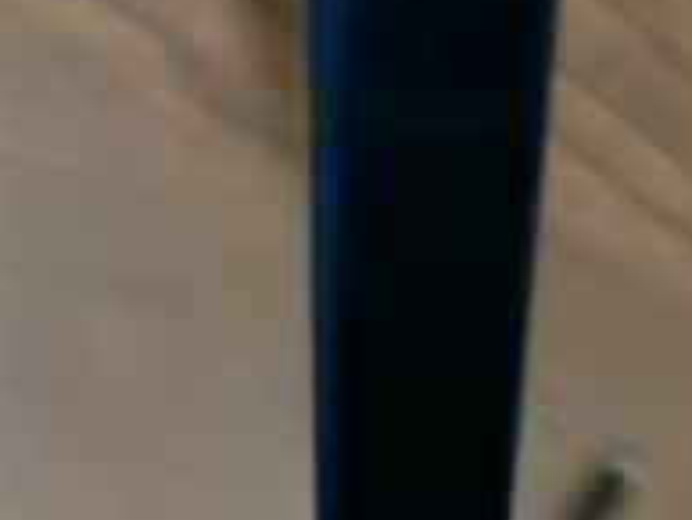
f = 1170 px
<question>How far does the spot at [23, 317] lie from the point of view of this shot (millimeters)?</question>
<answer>221 mm</answer>
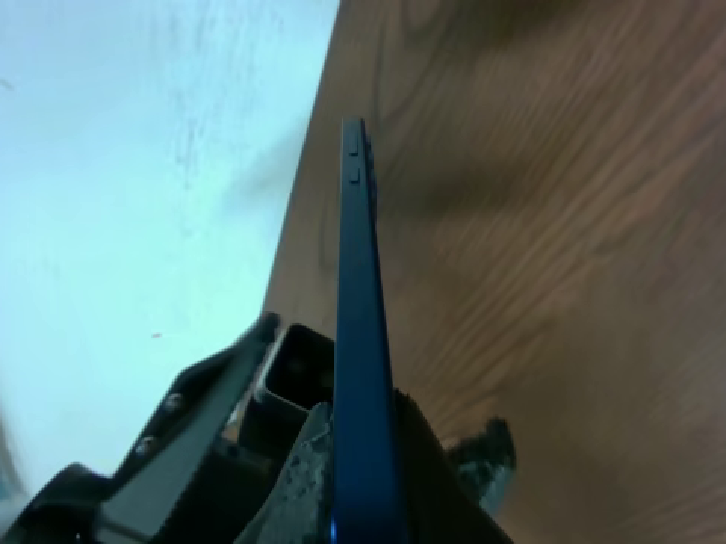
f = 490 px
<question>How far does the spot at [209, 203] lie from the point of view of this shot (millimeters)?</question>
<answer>548 mm</answer>
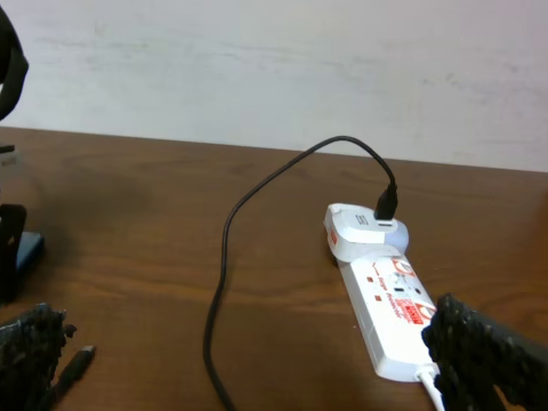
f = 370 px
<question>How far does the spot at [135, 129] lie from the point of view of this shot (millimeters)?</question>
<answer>575 mm</answer>
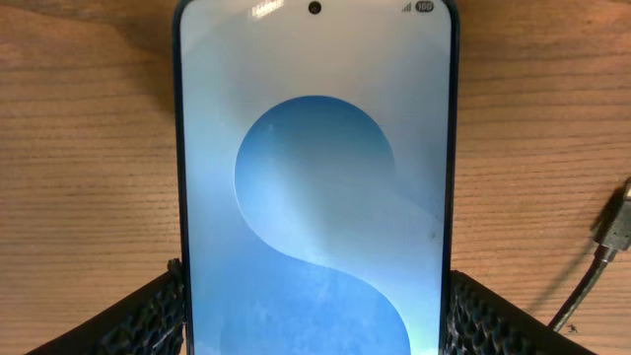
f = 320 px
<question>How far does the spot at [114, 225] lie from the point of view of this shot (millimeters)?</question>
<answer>136 mm</answer>
